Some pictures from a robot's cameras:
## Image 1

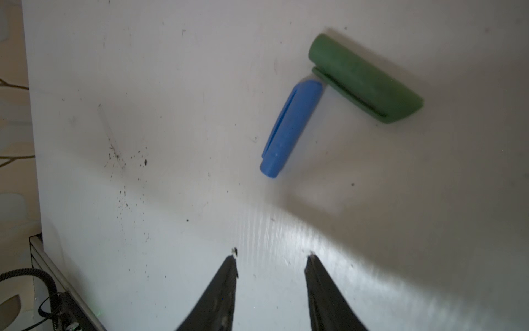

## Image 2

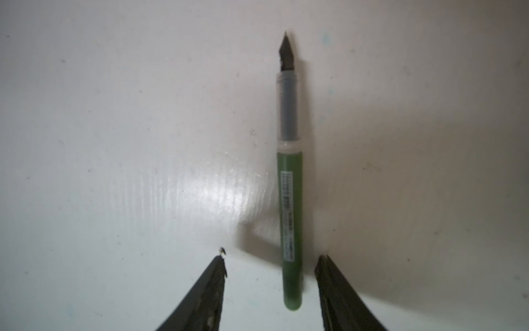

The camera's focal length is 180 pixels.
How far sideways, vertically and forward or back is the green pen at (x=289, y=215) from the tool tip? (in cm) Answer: Right 1.0cm / up 2.7cm / forward 0.5cm
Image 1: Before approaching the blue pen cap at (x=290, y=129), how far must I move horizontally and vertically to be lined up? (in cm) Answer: Right 1.3cm / up 5.5cm
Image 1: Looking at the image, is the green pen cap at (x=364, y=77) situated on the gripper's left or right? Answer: Right
